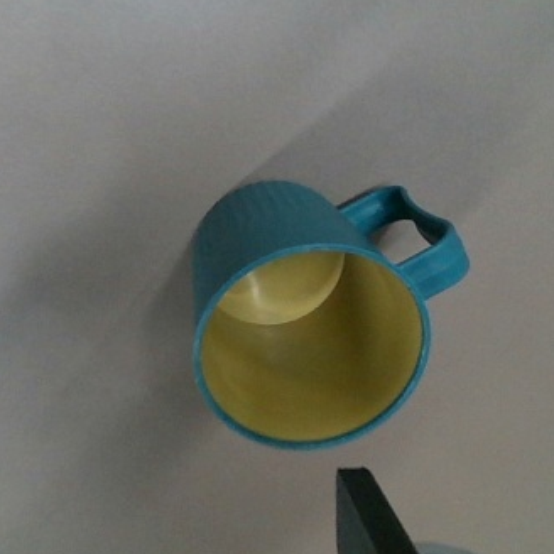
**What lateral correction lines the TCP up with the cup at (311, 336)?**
For the cup at (311, 336): 70 millimetres to the right.

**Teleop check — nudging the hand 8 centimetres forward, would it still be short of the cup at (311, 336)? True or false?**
True

